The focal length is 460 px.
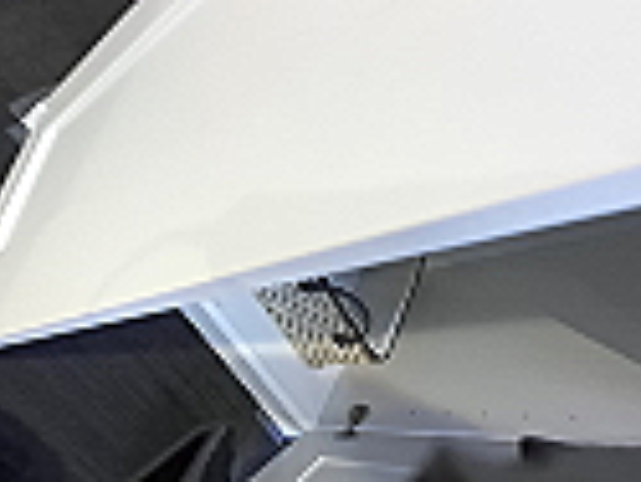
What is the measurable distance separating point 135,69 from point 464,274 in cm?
90.1

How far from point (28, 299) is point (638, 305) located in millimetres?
886

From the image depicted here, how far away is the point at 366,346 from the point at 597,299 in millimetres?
419

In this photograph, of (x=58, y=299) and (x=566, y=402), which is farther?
(x=566, y=402)

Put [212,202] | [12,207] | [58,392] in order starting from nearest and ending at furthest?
[212,202] < [12,207] < [58,392]

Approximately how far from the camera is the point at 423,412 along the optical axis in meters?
0.842

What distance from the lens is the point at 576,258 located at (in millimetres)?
974

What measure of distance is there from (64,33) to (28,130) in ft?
0.678

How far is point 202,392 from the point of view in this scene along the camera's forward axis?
85.3 centimetres

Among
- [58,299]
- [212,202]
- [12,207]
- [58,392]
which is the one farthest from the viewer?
[58,392]

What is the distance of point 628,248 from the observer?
3.040 ft

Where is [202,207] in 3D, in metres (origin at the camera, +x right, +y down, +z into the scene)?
(-0.056, -0.016, 0.214)

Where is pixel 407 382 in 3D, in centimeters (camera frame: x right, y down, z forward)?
(17.3, 28.2, 92.8)

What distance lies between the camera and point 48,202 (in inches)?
16.39

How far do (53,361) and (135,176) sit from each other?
51.1 cm

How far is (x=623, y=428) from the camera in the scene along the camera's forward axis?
25.26 inches

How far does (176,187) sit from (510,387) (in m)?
0.733

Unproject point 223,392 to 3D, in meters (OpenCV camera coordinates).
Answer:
(-0.193, 0.299, 0.891)

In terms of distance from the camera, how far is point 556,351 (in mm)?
807

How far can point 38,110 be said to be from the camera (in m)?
0.655

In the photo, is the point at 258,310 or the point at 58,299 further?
the point at 258,310

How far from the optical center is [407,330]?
106.4 centimetres

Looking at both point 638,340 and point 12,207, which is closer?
point 12,207
